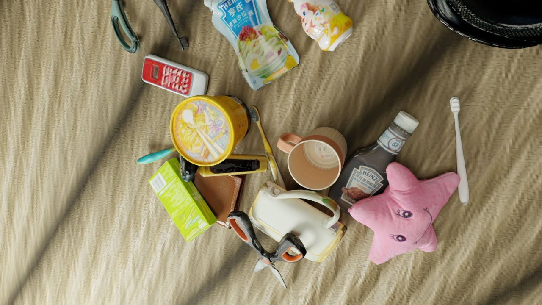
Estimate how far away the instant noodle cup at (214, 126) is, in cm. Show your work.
Edges: (169, 128), (249, 128)
Real size across the view ≈ 14.0 cm
Apparent size = 249 - 169 = 80 px
Focal length ≈ 390 px
Distance = focal length · real size / apparent size = 390 · 14.0 / 80 = 68.2 cm
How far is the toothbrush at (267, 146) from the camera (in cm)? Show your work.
Edges: (251, 106), (280, 186)
Real size across the view ≈ 15.9 cm
Apparent size = √((280 - 251)² + (186 - 106)²) = 85 px
Distance = focal length · real size / apparent size = 390 · 15.9 / 85 = 73.0 cm
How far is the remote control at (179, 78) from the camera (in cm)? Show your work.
Edges: (142, 66), (207, 89)
Real size across the view ≈ 13.0 cm
Apparent size = √((207 - 142)² + (89 - 66)²) = 69 px
Distance = focal length · real size / apparent size = 390 · 13.0 / 69 = 73.5 cm
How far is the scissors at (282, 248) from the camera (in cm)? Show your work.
Edges: (227, 218), (304, 257)
Real size across the view ≈ 16.1 cm
Apparent size = √((304 - 227)² + (257 - 218)²) = 86 px
Distance = focal length · real size / apparent size = 390 · 16.1 / 86 = 73.0 cm
